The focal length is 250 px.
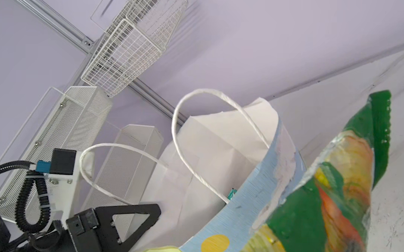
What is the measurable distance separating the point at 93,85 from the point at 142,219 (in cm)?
42.2

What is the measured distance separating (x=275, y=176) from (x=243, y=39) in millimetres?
453

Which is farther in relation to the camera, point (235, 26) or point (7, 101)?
point (7, 101)

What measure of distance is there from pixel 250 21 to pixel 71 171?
468 mm

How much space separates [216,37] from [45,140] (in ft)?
1.619

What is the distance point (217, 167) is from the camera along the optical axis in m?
0.387

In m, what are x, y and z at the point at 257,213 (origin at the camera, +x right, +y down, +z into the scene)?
(0.058, 0.084, 0.246)

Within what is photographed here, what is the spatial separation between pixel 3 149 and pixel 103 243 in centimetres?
49.7

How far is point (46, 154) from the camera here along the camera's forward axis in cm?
66.0

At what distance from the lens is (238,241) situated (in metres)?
0.249

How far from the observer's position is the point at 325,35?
548mm

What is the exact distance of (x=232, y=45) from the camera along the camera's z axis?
0.658 meters

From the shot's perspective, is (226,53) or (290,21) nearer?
(290,21)

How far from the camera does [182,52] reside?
73.3cm

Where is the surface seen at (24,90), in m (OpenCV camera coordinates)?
(-0.446, -0.078, 0.697)

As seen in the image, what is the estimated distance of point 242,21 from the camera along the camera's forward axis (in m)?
0.595

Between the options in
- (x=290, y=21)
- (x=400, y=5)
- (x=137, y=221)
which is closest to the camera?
(x=137, y=221)

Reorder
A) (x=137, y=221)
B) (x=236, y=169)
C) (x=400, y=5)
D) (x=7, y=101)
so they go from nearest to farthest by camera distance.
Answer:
(x=137, y=221) → (x=236, y=169) → (x=400, y=5) → (x=7, y=101)

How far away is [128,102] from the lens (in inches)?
34.43

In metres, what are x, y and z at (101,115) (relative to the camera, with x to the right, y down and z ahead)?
(-0.248, -0.020, 0.662)

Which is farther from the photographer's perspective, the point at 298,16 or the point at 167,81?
the point at 167,81

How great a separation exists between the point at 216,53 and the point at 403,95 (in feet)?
1.425

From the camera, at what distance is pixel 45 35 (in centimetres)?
76.3
